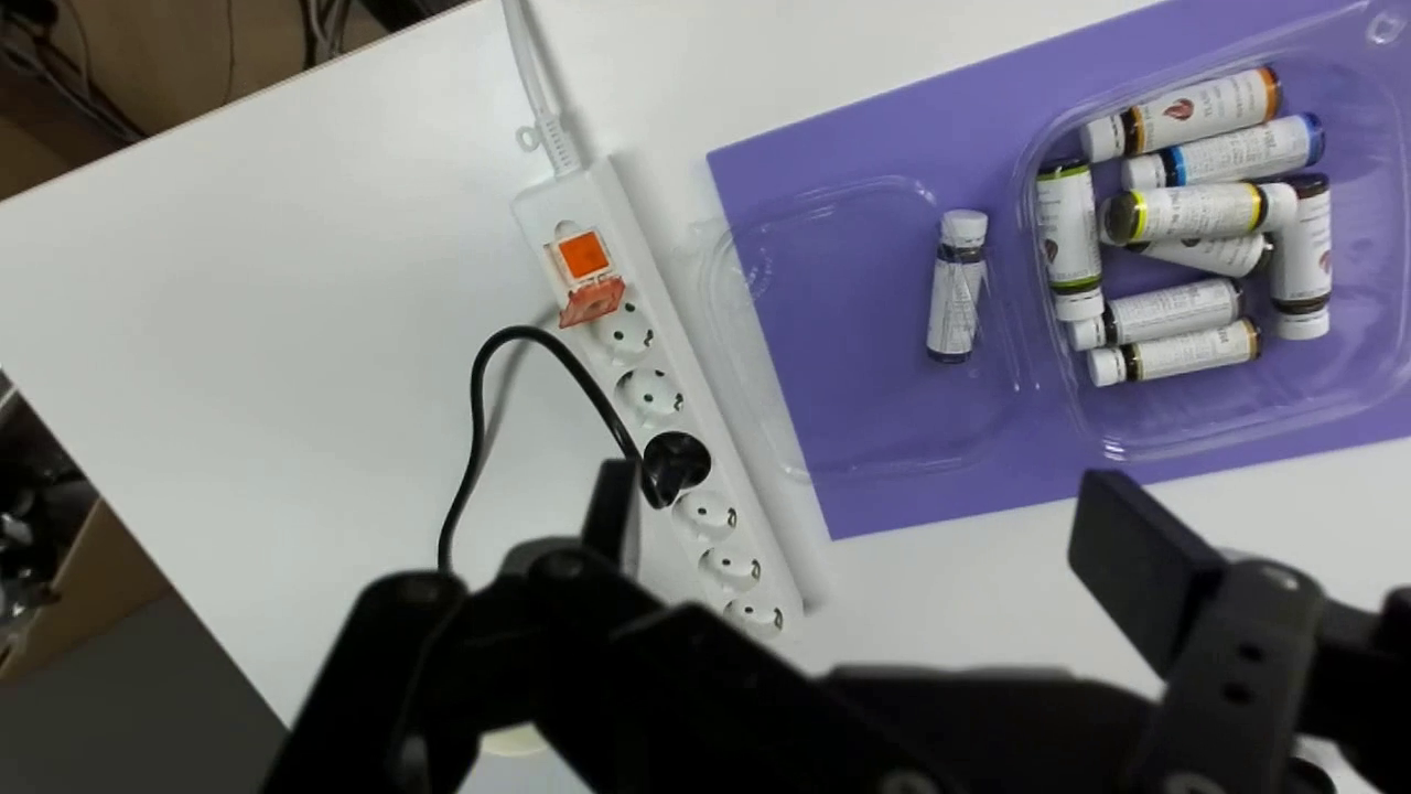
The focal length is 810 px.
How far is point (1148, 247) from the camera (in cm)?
38.2
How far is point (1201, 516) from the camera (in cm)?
48.9
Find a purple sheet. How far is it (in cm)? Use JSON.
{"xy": [894, 417], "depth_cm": 48.5}
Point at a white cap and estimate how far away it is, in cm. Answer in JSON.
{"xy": [1105, 139], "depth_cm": 37.7}
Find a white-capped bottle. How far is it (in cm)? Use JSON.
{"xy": [1193, 307], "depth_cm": 40.4}
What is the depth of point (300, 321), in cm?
50.7
